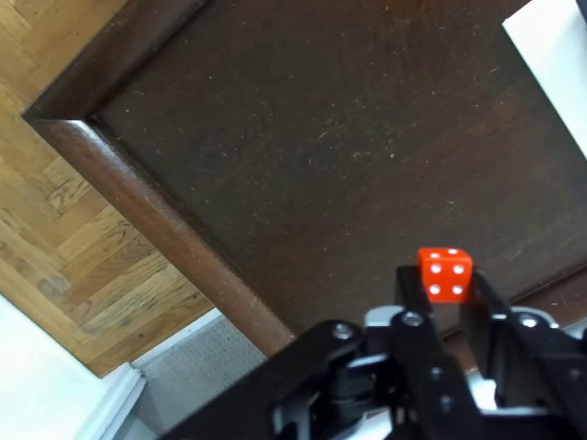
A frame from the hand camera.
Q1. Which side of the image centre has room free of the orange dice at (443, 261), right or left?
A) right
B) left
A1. B

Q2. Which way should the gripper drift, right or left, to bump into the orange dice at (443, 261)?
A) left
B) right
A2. B

